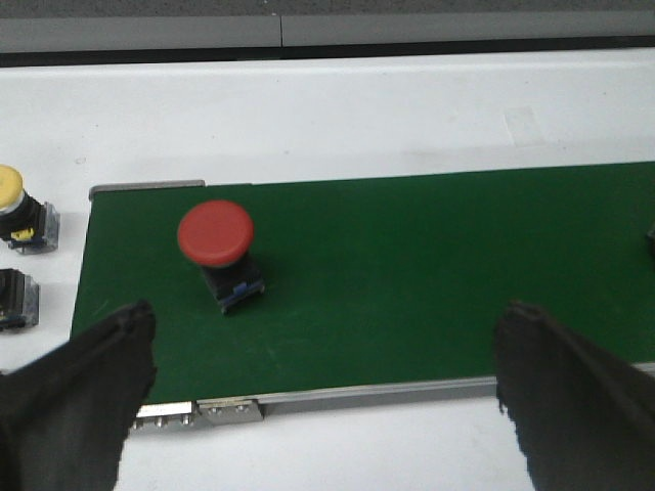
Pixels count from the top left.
- To crop the yellow button at pixel (10,176) out of the photo while keeping the green conveyor belt at pixel (392,273), which edge should you trim from: top or bottom? Format: JSON
- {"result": "top"}
- The red button at pixel (217,230) lands on which side, right or left, if the image is flipped side-to-side? Format: JSON
- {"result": "right"}
- In a NumPy image array indexed as img[row, col] with row 0 at the top, is the row index of the green conveyor belt at pixel (392,273) larger than that of the yellow button at pixel (10,176)? Format: JSON
- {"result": "yes"}
- When the green conveyor belt at pixel (392,273) is spotted after the yellow button at pixel (10,176) during a straight side-to-side glance across the photo, toward which side, left or right, is the glance moving? Format: JSON
- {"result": "right"}
- Sweeping your eyes across from the right edge, would the red button at pixel (217,230) be seen before or after the midpoint? Format: JSON
- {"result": "after"}
- If a laser dot intended for the green conveyor belt at pixel (392,273) fell on the yellow button at pixel (10,176), would the dot be off to the right or left of where it should be? Format: JSON
- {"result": "left"}
